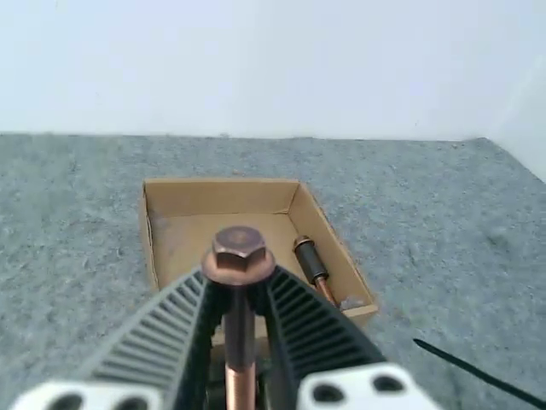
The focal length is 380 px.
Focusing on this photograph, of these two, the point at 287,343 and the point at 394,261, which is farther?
the point at 394,261

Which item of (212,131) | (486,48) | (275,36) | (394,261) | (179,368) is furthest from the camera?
(486,48)

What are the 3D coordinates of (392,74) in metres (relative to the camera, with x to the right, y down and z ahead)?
(0.163, -0.178, 0.521)

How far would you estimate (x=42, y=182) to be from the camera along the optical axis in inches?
14.00

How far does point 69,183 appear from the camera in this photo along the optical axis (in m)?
0.363

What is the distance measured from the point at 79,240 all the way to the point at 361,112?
0.399 meters

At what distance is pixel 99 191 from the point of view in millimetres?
362

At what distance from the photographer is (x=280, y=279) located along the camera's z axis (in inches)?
4.00

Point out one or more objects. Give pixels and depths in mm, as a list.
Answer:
- bolt (237, 251): 95 mm

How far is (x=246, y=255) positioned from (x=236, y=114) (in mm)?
409

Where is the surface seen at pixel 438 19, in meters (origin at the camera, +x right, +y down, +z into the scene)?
(0.210, -0.236, 0.487)

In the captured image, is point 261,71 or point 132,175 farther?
point 261,71

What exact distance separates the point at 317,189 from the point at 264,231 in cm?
10.4

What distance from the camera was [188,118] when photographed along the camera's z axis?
1.517ft

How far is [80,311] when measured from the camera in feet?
0.875

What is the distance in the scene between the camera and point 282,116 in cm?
50.8

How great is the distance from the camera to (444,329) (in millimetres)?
318

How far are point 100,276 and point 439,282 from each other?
11.76 inches
